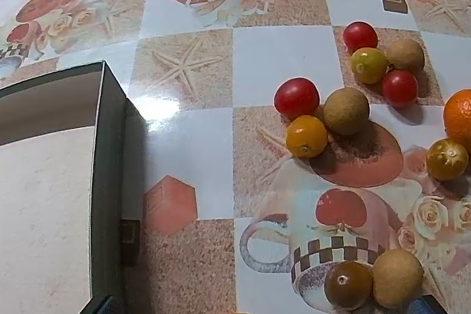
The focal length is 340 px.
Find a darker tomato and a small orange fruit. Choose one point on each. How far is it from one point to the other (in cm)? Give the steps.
Darker tomato: at (297, 97), depth ≈ 17.3 cm
Small orange fruit: at (470, 117), depth ≈ 15.6 cm
Difference across the image ≈ 9.4 cm
Depth difference = 17.3 - 15.6 = 1.7 cm
Total distance = sqrt(difference across the image^2 + depth difference^2) = sqrt(9.4^2 + 1.7^2) = 9.6 cm
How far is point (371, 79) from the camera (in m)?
0.18
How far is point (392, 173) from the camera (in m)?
0.18
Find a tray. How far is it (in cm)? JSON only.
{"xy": [5, 217], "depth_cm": 17.2}
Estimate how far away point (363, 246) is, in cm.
16.8
